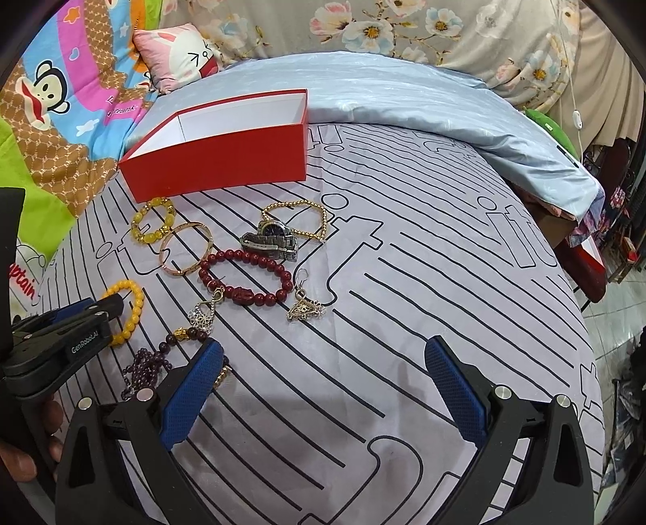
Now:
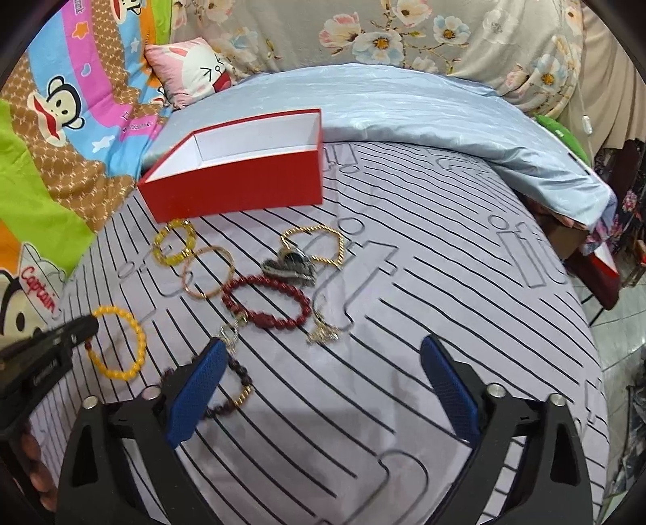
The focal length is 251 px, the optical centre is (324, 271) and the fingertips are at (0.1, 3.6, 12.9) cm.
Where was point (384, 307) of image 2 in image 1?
[370, 282]
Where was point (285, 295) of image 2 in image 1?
[265, 270]
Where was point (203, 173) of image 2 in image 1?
[185, 148]
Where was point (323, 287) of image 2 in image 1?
[305, 261]
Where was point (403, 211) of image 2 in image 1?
[389, 189]
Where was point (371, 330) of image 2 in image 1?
[356, 306]
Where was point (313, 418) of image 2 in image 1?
[296, 402]
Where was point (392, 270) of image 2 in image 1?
[378, 245]
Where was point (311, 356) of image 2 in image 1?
[292, 334]
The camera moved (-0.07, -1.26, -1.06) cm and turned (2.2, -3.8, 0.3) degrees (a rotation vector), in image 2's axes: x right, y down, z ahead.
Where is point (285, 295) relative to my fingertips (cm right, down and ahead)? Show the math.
Match in image 1: (265, 270)
Lens distortion: small
With the camera's turn undone = (265, 270) rotated by (-2.2, 3.8, -0.3) degrees = (282, 280)
Parallax in y = 280 - 295 = -15 px
Pixels from centre = 280 - 271 = 9 px
Depth = (focal length × move down - pixels from centre × move ahead) / parallax = (251 × (-1.26) - 9 × (-1.06)) / (-15) = (-316.26 - (-9.54)) / (-15) = -306.72 / (-15) = 20.4 cm
Right of the camera = (x - centre x) × depth / focal length = (285 - 324) × 20.4 / 251 = -3.2 cm
Down from the camera = (y - centre y) × depth / focal length = (295 - 271) × 20.4 / 251 = 2.0 cm
Offset = (right, down, depth) - fingertips = (-3.2, 2.0, 20.4) - (0.1, 3.6, 12.9) = (-3.3, -1.6, 7.5) cm
Would closing now pinch that exact spot? no
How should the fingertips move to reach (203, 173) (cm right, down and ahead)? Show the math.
Match in image 1: (185, 148)
Lens distortion: too large to triangulate
Estimated depth ≈ 22.9 cm
Right of the camera ≈ -12.8 cm
Down from the camera ≈ -10.3 cm
Offset = (right, down, depth) - fingertips = (-12.8, -10.3, 22.9) - (0.1, 3.6, 12.9) = (-12.9, -13.9, 10.0) cm
Would closing now pinch that exact spot? no
